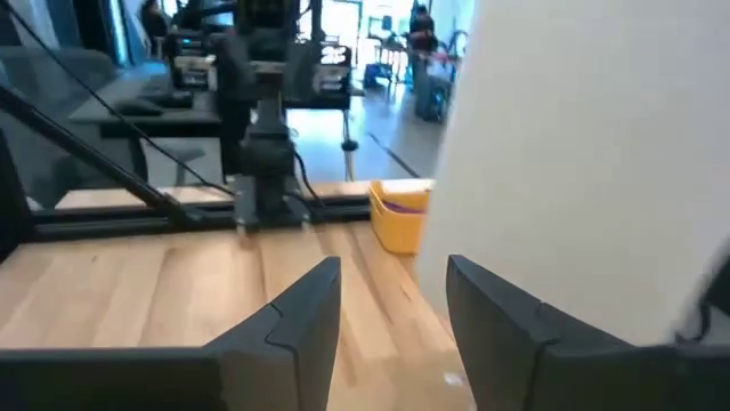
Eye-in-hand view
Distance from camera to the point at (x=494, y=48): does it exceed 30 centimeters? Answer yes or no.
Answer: no
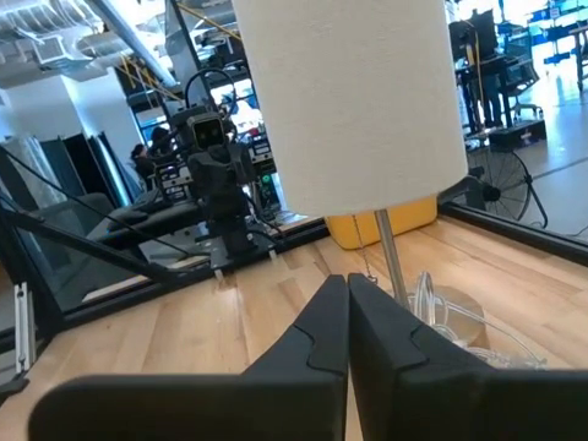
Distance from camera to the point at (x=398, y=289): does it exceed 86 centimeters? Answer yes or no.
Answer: no
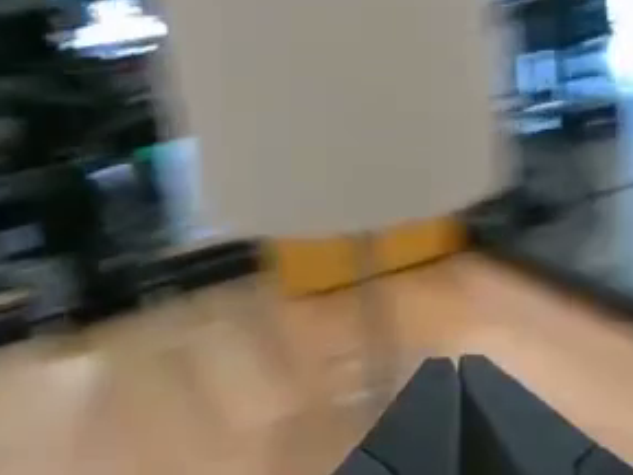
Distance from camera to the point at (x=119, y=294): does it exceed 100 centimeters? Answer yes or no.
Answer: no
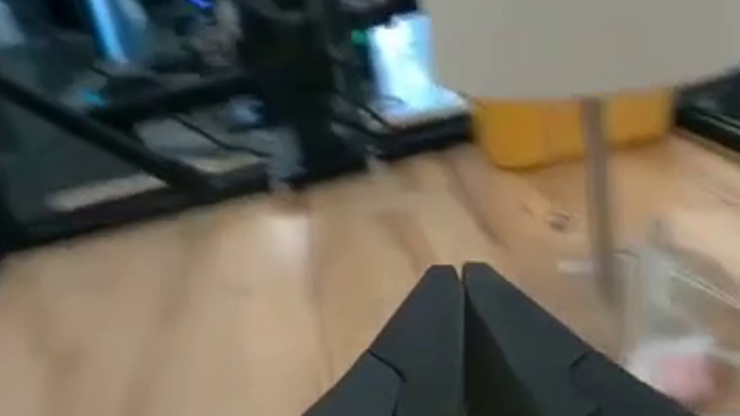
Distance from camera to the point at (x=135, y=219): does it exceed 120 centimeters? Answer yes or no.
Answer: no
